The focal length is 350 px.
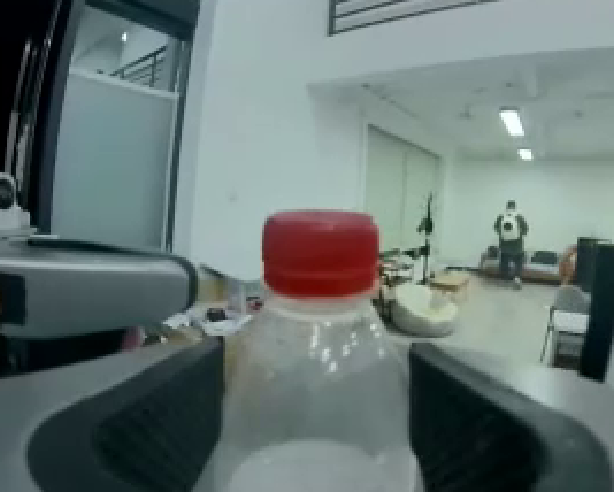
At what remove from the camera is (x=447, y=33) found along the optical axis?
88.70 inches

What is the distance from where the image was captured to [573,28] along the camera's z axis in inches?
66.60

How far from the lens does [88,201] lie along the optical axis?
2159mm

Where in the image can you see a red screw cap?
(323, 256)

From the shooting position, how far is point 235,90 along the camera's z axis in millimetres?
2529

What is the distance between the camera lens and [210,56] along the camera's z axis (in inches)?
89.77

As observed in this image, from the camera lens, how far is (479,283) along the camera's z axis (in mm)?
6480

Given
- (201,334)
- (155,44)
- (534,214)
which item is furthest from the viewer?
(534,214)

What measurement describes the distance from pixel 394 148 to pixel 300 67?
2.55 m

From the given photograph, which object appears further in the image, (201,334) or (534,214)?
(534,214)

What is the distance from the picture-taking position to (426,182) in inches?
247.63

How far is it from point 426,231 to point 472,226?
2.12 meters

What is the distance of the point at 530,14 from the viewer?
6.085ft

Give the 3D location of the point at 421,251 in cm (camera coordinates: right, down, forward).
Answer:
(210.3, 14.5, 622.1)

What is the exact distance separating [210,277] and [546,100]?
3.77 m

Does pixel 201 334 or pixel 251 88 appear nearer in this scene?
pixel 201 334

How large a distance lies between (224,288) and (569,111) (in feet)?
14.01

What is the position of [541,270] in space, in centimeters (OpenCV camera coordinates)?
(472.7, 65.5, 629.5)
